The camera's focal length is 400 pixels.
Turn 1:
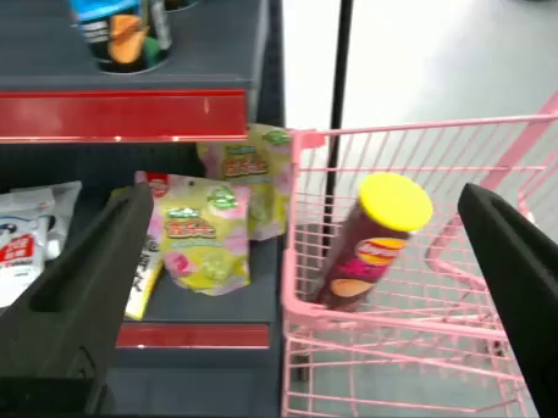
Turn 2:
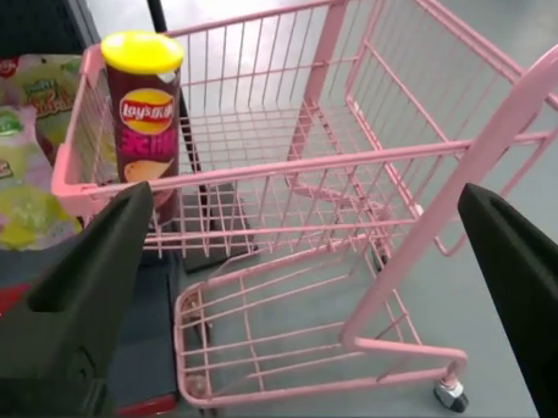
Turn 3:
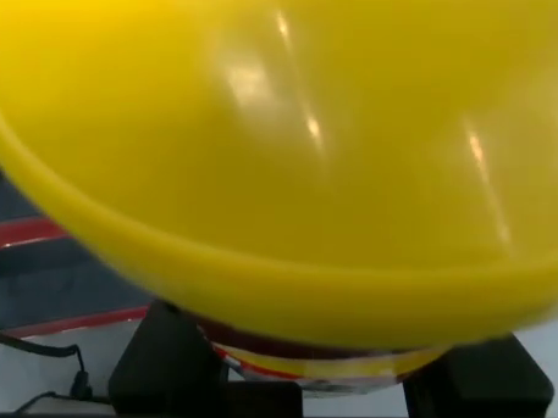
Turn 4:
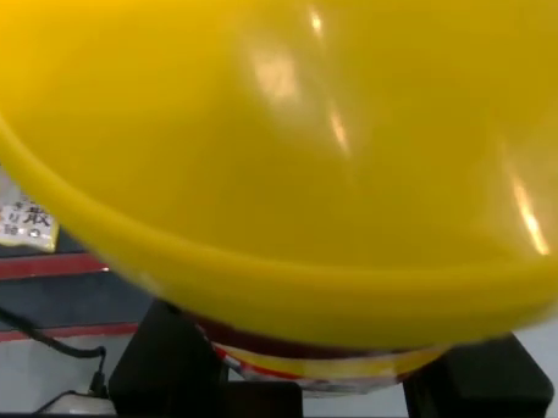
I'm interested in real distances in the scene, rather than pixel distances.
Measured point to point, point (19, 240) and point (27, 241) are 0.6 inches apart.
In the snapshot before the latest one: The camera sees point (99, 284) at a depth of 37.1 inches.
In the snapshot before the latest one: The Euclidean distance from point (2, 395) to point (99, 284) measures 12.8 inches.
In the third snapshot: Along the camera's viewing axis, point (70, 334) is 37.0 inches out.
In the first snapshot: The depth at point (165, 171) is 30.4 inches.
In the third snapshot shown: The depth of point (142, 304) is 37.1 inches.
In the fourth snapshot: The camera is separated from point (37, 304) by 41.3 inches.
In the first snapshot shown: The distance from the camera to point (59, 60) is 13.4 inches.
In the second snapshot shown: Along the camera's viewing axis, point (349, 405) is 35.4 inches out.
